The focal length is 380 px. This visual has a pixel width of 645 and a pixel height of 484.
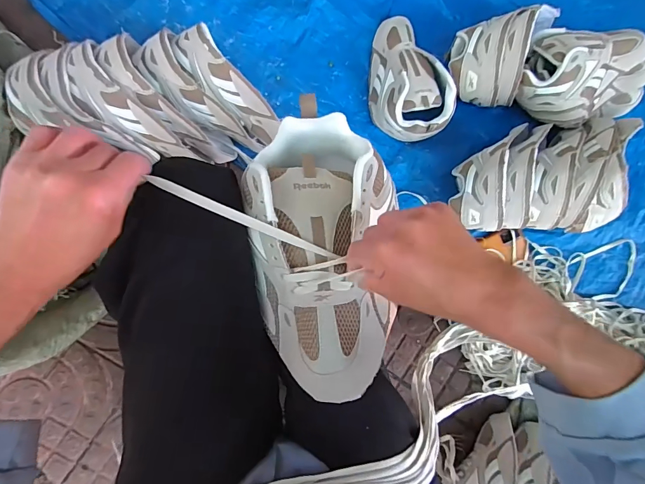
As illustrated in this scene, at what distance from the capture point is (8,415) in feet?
2.064

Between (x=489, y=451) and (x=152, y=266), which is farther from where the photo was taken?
(x=489, y=451)

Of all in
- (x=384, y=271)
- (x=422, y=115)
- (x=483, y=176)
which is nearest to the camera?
(x=384, y=271)

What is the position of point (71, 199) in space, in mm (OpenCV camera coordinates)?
(-153, -26, 233)

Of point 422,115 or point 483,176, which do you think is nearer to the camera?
point 483,176

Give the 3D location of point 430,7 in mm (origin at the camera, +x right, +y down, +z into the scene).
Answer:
(218, -476, 773)

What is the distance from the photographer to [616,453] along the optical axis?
0.820 ft

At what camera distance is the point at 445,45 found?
0.764 metres

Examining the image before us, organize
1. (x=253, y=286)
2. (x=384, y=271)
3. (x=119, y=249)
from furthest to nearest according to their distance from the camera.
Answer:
(x=253, y=286), (x=119, y=249), (x=384, y=271)

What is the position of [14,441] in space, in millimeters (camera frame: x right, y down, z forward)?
(-209, 135, 259)

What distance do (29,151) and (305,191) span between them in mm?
196

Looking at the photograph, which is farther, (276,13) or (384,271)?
(276,13)

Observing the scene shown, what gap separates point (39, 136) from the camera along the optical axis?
251 mm

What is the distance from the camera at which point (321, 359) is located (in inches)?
12.10

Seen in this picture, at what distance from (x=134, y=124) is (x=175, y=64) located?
10.8cm

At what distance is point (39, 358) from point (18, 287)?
370mm

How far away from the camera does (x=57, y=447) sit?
644 mm

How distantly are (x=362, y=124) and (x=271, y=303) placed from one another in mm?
514

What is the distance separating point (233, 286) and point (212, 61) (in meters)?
0.388

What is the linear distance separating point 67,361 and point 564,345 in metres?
0.736

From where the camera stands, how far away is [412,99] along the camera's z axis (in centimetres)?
69.4

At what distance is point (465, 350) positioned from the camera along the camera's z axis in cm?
73.2

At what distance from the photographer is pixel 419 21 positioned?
768 millimetres
